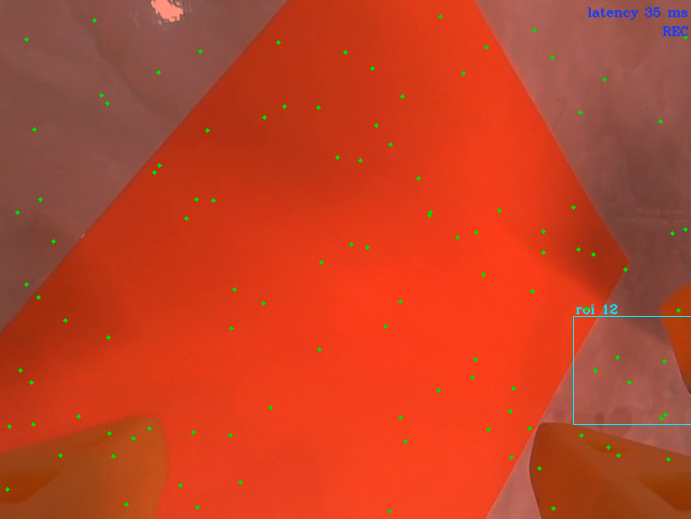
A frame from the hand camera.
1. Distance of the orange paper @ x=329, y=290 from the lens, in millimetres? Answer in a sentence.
The range from the camera to the orange paper @ x=329, y=290 is 146 mm.
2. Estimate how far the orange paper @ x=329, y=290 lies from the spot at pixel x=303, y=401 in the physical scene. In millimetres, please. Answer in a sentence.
Between the spot at pixel x=303, y=401 and the orange paper @ x=329, y=290, the distance is 36 mm.
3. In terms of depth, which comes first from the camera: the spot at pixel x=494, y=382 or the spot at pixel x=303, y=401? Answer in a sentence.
Between the spot at pixel x=494, y=382 and the spot at pixel x=303, y=401, the one that comes first in depth is the spot at pixel x=303, y=401.
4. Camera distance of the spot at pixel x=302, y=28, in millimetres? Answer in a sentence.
From the lens, the spot at pixel x=302, y=28 is about 131 mm away.
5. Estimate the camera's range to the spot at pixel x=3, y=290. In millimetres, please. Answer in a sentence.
The spot at pixel x=3, y=290 lies at roughly 103 mm from the camera.
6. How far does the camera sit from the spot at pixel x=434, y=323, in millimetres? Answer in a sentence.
The spot at pixel x=434, y=323 has a depth from the camera of 172 mm.
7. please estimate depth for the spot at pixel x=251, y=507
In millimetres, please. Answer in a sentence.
The spot at pixel x=251, y=507 is at a depth of 142 mm.
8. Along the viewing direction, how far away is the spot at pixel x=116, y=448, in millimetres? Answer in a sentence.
The camera sees the spot at pixel x=116, y=448 at a depth of 76 mm.
